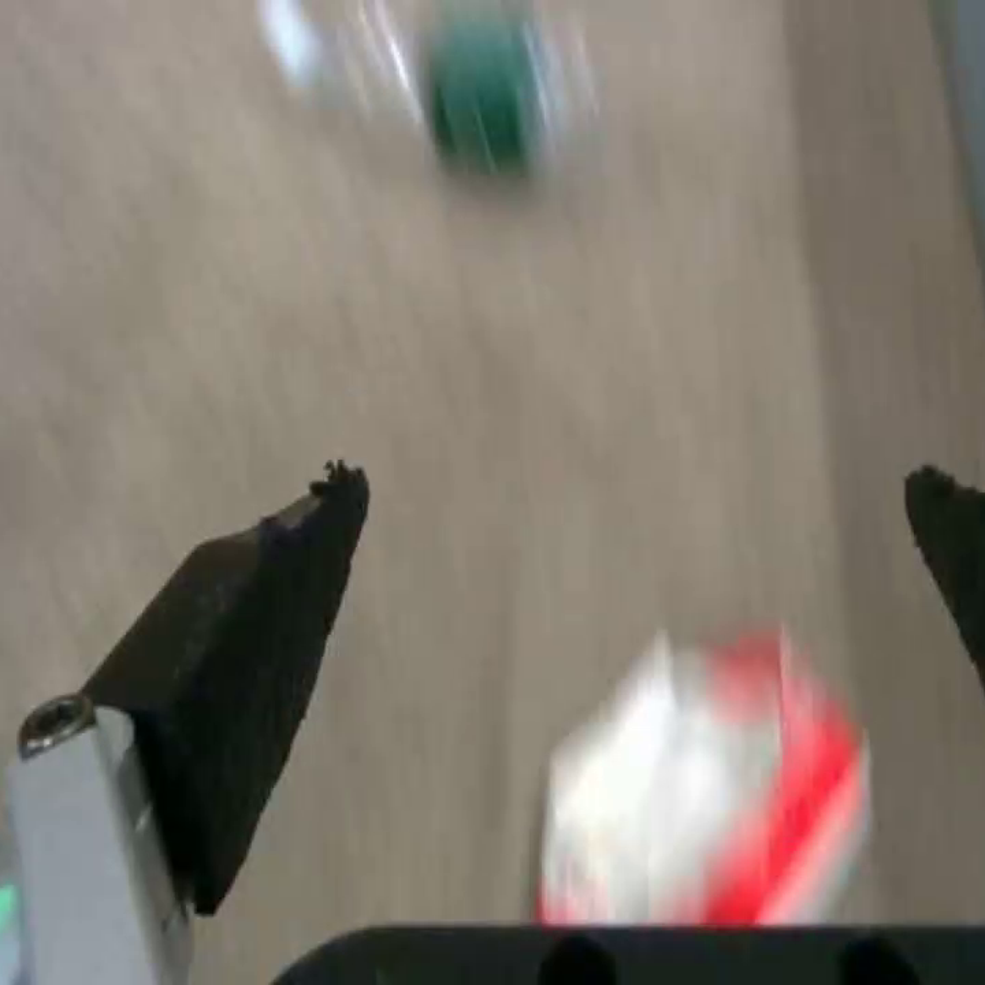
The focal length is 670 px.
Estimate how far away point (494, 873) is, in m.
0.274
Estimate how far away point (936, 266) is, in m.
0.404
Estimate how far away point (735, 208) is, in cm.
39.7
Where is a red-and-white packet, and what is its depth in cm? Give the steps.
Location: (710, 796)
Edge pixels: (547, 779), (868, 779)
Apparent size = 868 − 547 = 321 px
Actual size ≈ 14.0 cm
Depth = focal length × actual size ÷ apparent size = 670 × 14.0 ÷ 321 = 29.2 cm
